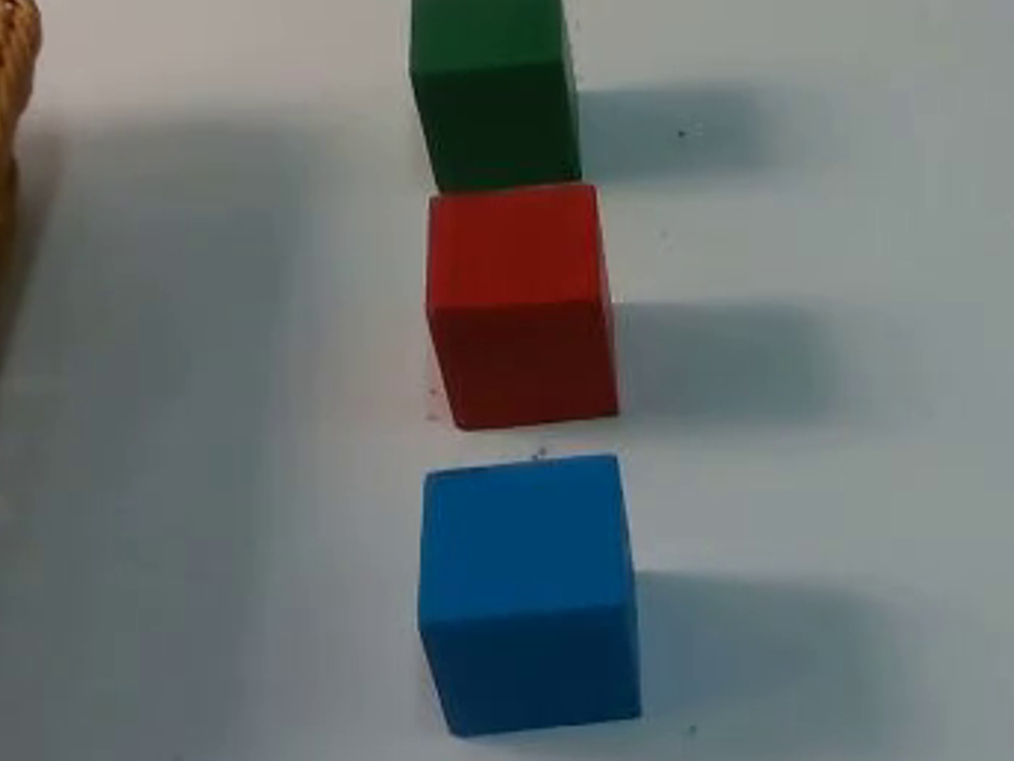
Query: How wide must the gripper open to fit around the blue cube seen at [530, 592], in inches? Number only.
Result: 2
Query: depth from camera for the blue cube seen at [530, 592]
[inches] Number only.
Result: 16
